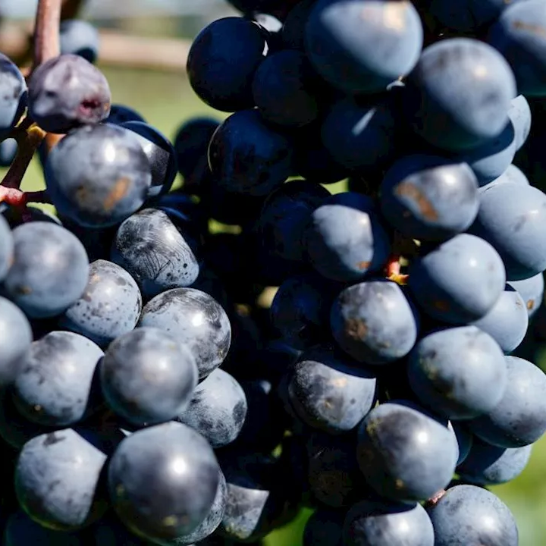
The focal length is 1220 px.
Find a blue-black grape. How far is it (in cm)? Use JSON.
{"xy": [163, 481], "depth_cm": 14.9}
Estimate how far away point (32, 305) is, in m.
0.154
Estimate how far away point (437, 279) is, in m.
0.154
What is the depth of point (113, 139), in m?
0.158
